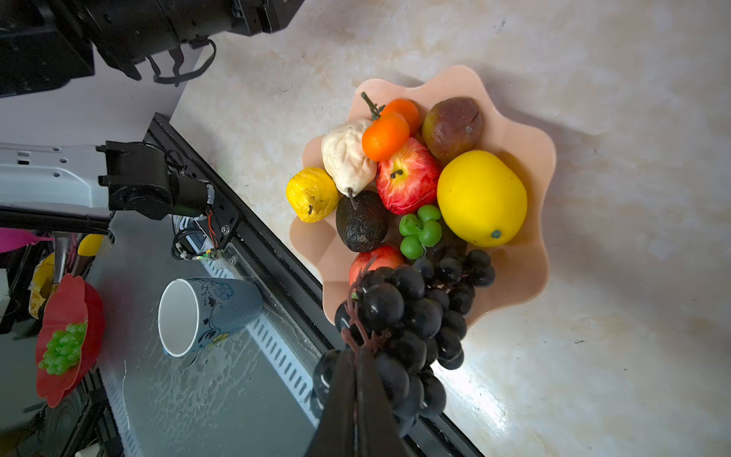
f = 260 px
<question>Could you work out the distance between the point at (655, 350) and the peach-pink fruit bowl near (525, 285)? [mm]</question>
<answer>118 mm.</answer>
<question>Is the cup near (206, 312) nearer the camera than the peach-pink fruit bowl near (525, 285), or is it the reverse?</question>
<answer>The peach-pink fruit bowl.</answer>
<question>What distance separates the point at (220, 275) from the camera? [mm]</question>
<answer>429 mm.</answer>
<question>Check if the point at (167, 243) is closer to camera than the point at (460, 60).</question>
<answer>Nope.</answer>
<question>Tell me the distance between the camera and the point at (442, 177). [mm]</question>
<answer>207 mm.</answer>
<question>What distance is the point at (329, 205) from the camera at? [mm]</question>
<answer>269 mm.</answer>
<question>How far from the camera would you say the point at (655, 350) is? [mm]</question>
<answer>200 mm.</answer>
